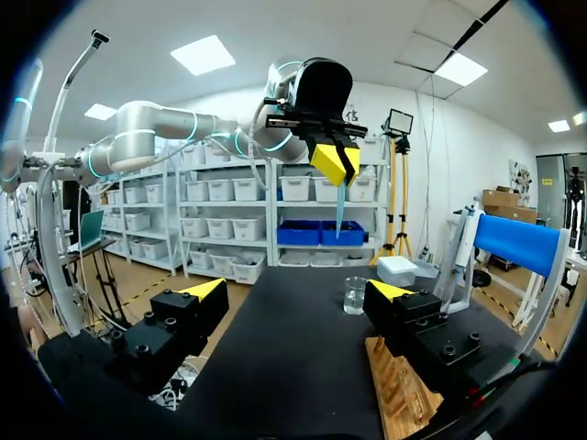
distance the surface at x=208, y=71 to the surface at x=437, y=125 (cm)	329
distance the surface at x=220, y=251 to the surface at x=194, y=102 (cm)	237
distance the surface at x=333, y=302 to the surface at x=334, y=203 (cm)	137
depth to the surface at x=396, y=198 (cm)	223
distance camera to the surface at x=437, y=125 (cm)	210
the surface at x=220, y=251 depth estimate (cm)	226
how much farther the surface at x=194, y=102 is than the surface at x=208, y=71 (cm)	61
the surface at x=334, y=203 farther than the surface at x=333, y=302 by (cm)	131
